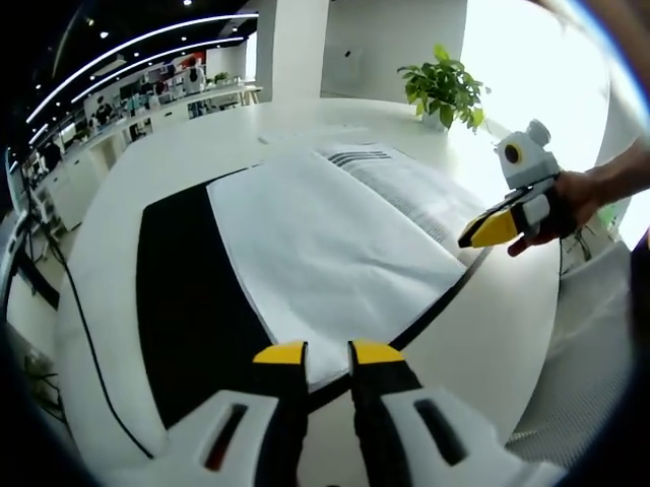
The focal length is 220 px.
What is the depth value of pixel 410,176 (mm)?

about 314 millimetres

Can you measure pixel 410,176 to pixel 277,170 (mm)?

about 208 millimetres

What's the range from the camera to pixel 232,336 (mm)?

about 135 millimetres

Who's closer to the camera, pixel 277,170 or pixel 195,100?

pixel 277,170

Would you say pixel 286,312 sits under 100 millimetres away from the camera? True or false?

false

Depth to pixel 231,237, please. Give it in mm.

about 203 millimetres

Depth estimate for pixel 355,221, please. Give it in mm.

about 224 millimetres

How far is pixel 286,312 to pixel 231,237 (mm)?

about 102 millimetres

